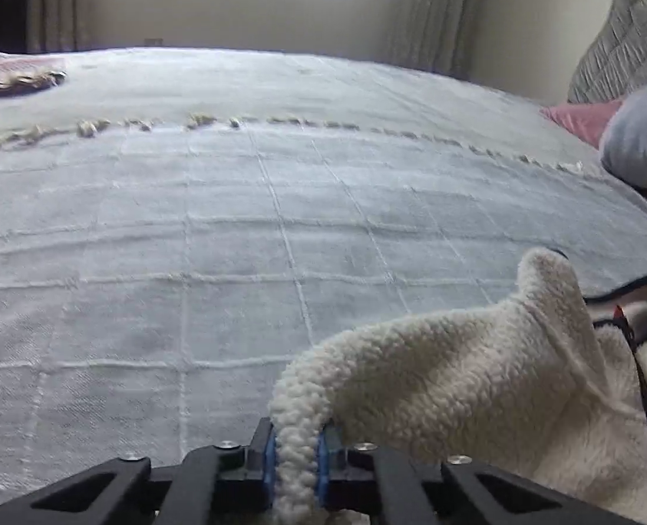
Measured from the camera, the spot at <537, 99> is 174.3 cm away.
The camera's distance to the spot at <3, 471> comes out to 13.3 cm.
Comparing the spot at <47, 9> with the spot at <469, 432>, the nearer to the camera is the spot at <469, 432>.
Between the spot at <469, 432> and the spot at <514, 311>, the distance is 7.7 cm.
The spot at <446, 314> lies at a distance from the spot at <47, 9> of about 204.7 cm.
